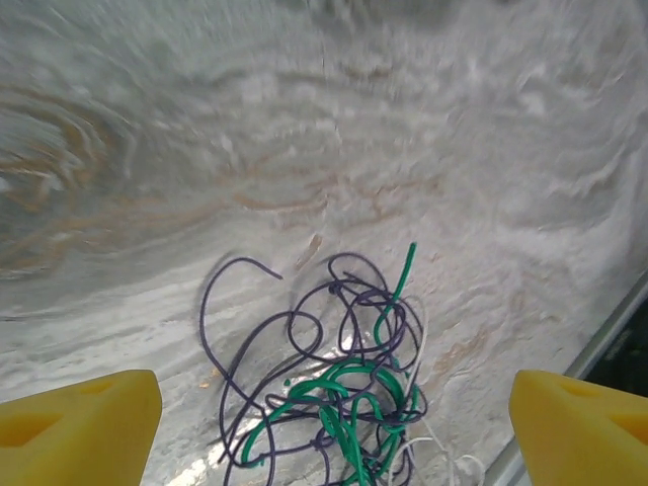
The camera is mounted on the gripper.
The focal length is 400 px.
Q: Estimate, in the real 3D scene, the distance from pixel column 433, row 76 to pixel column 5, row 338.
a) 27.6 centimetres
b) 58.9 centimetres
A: a) 27.6 centimetres
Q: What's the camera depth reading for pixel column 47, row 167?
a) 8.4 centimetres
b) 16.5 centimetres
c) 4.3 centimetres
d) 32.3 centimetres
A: b) 16.5 centimetres
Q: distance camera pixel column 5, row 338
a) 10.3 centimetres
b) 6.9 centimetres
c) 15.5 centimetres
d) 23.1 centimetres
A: c) 15.5 centimetres
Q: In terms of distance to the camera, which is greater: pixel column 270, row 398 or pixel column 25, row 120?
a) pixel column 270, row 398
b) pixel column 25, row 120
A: a) pixel column 270, row 398
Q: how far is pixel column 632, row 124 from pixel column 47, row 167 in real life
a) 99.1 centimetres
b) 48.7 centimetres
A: b) 48.7 centimetres
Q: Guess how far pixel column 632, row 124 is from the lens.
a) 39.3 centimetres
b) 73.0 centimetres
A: a) 39.3 centimetres
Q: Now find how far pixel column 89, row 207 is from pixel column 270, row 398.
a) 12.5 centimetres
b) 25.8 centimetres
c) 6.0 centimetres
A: a) 12.5 centimetres
